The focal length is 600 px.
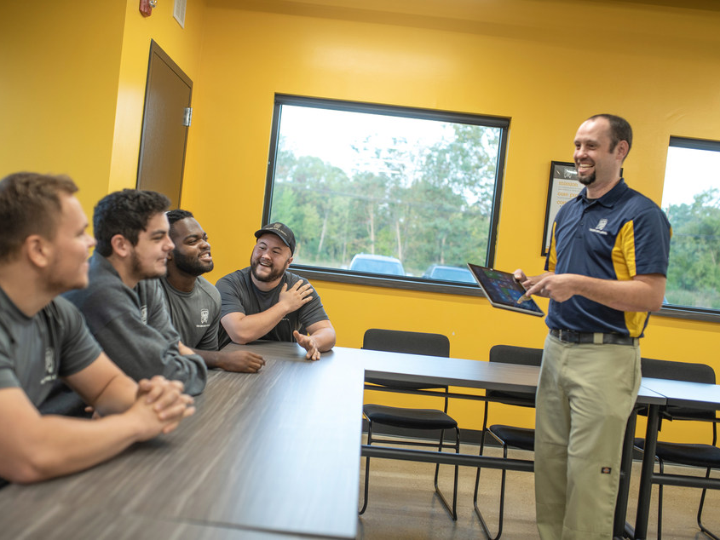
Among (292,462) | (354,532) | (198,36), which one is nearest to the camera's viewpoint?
(354,532)

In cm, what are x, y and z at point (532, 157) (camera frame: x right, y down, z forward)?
(133, -87, 463)

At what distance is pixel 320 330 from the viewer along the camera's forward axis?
9.70ft

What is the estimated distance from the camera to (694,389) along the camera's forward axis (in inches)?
123

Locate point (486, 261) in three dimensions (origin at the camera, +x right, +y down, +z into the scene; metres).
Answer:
(1.00, -0.06, 4.72)

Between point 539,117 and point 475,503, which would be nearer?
point 475,503

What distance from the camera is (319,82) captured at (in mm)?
4584

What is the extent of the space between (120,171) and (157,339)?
1660 mm

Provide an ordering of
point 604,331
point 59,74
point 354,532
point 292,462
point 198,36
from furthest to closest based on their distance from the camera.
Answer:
1. point 198,36
2. point 59,74
3. point 604,331
4. point 292,462
5. point 354,532

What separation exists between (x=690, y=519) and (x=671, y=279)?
6.32 feet

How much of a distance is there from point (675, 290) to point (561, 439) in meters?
2.90

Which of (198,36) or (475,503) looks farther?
(198,36)

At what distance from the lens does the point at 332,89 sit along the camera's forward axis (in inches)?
181

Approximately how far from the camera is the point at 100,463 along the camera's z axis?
3.95 feet

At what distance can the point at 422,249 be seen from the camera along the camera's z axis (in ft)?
15.6

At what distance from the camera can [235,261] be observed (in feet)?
15.1

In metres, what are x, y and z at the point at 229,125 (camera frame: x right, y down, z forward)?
(-1.01, -1.12, 4.59)

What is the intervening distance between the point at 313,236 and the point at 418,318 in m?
1.05

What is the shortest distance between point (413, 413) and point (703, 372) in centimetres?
187

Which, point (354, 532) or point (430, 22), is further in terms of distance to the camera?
point (430, 22)

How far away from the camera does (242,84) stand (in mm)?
4578

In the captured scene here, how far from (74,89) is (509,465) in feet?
9.34

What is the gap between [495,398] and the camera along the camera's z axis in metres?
3.29
